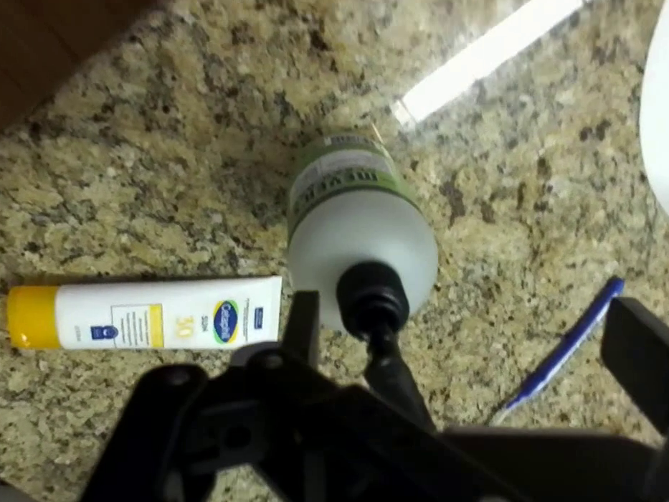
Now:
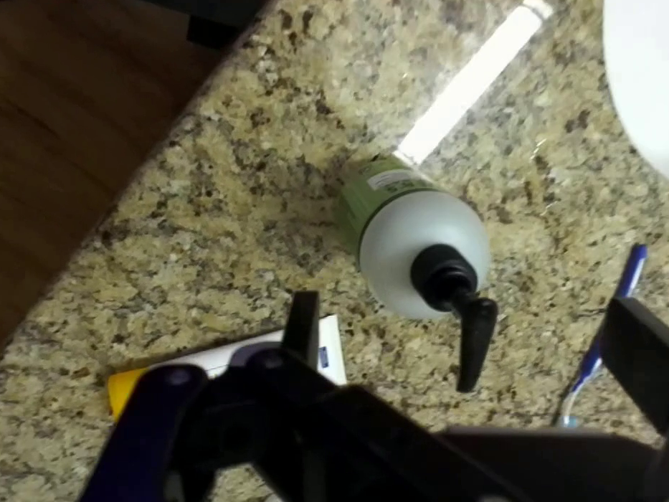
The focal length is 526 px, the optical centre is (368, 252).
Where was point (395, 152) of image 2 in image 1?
[388, 114]
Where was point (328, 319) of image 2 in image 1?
[273, 279]
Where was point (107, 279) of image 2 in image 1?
[29, 178]
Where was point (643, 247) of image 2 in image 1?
[621, 281]
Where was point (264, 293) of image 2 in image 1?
[208, 236]
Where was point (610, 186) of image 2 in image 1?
[607, 210]
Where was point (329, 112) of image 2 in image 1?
[325, 48]
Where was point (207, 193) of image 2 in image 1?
[164, 109]
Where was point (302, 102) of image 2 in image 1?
[296, 28]
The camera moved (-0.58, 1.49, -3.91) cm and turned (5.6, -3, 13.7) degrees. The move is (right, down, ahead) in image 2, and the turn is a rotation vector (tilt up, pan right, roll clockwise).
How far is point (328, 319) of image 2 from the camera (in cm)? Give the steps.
Same point in image 1: (273, 279)
Lens distortion: small
With the camera's turn undone = (273, 279) rotated by (-5.6, 3, -13.7) degrees = (315, 349)
Parallax in y = 349 - 319 = 30 px
Pixels from centre = 349 - 252 = 97 px
Depth = (focal length * move down - pixels from centre * move ahead) / parallax = (526 * 1.49 - 97 * (-3.91)) / 30 = (783.74 - (-379.27)) / 30 = 1163.01 / 30 = 38.8 cm
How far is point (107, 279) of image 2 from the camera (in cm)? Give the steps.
Same point in image 1: (29, 178)
Lens distortion: small
With the camera's turn undone = (29, 178) rotated by (-5.6, 3, -13.7) degrees = (65, 307)
Parallax in x = 65 - 107 = -42 px
Pixels from centre = 65 - 368 = -303 px
Depth = (focal length * move right - pixels from centre * move ahead) / parallax = (526 * (-0.58) - (-303) * (-3.91)) / (-42) = (-305.08 - 1184.73) / (-42) = -1489.81 / (-42) = 35.5 cm
